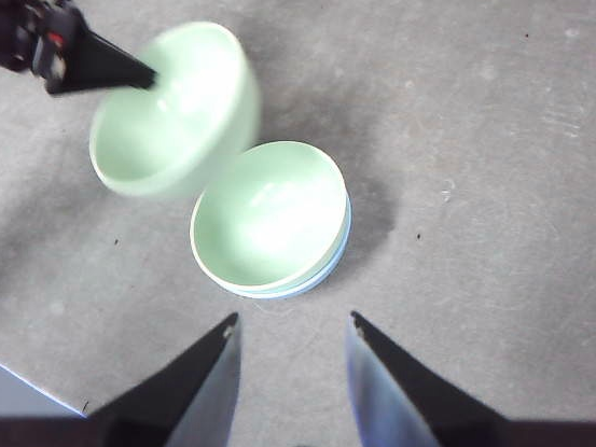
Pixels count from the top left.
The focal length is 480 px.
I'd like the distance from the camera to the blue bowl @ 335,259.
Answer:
approx. 38.0 centimetres
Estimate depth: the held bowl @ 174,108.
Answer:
approx. 46.8 centimetres
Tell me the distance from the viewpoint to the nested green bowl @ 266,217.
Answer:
approx. 43.4 centimetres
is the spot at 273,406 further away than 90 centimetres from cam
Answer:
nope
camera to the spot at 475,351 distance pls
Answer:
approx. 37.4 centimetres
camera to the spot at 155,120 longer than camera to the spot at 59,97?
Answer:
nope
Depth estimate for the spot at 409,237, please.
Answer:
approx. 42.3 centimetres
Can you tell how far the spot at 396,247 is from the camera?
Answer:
approx. 42.3 centimetres
